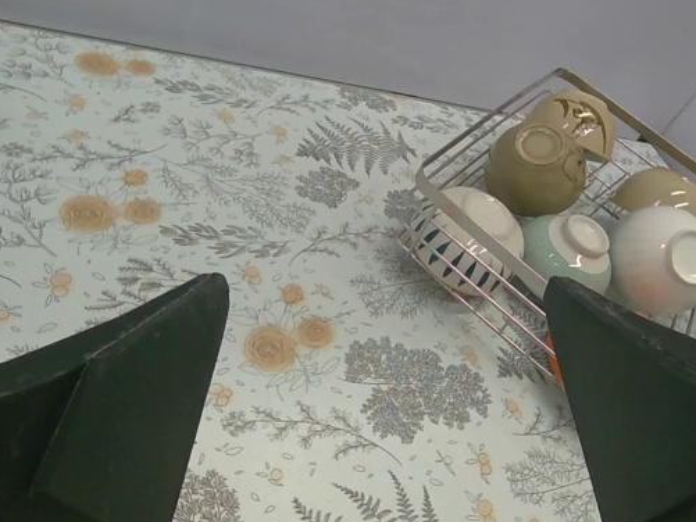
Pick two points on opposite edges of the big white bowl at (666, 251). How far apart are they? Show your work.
Physical size: about 10.7 cm
Edge pixels: (665, 207), (665, 313)
Apparent size = 313 - 207 = 106 px
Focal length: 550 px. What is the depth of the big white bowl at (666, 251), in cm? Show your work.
Distance from the camera = focal length * physical size / apparent size = 550 * 10.7 / 106 = 55.5 cm
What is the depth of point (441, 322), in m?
0.50
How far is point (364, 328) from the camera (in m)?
0.46
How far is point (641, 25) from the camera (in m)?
0.79
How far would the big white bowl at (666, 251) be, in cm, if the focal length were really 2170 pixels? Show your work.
Distance from the camera = focal length * physical size / apparent size = 2170 * 10.7 / 106 = 219.0 cm
